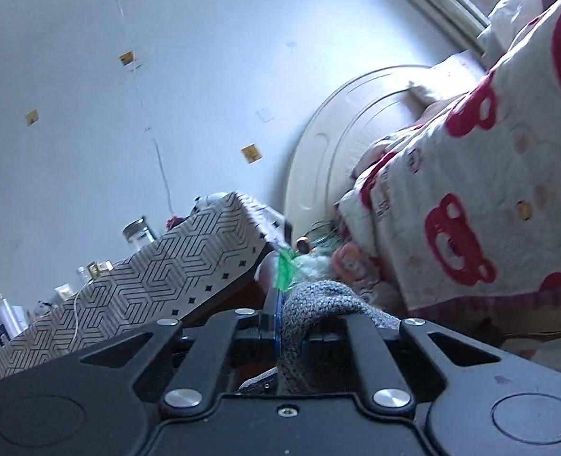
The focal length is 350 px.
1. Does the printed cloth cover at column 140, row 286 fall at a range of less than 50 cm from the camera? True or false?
False
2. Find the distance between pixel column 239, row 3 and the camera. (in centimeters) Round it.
Around 191 cm.
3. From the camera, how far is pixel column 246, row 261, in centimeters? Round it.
Roughly 89 cm from the viewpoint.
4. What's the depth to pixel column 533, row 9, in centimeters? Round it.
Its depth is about 91 cm.
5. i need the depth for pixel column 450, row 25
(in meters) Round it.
Somewhere near 2.10 m.
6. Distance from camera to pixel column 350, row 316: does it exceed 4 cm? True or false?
True
